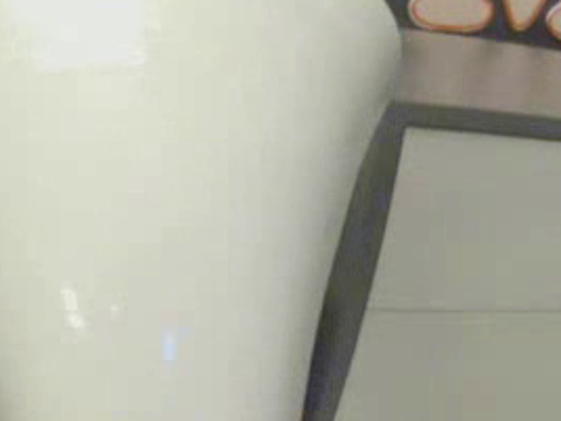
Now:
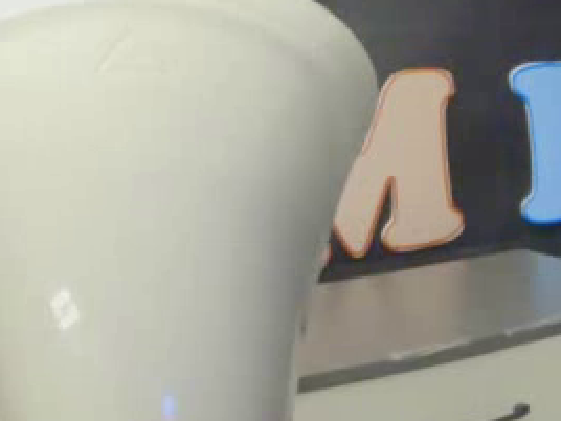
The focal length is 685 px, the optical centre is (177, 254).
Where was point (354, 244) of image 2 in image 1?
[518, 15]
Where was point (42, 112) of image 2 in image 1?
moved
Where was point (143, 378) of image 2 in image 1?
moved
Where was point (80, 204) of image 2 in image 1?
moved
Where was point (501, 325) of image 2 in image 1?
out of view
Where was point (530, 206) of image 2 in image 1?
out of view
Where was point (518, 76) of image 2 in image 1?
out of view
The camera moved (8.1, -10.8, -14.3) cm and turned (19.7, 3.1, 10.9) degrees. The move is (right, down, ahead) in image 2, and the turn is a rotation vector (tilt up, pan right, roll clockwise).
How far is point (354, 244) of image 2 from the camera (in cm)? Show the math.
Match in image 1: (518, 15)
Lens distortion: too large to triangulate
Depth ~ 97.8 cm
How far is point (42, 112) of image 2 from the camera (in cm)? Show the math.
Match in image 1: it moved, so can't triangulate
Depth ~ 9.3 cm
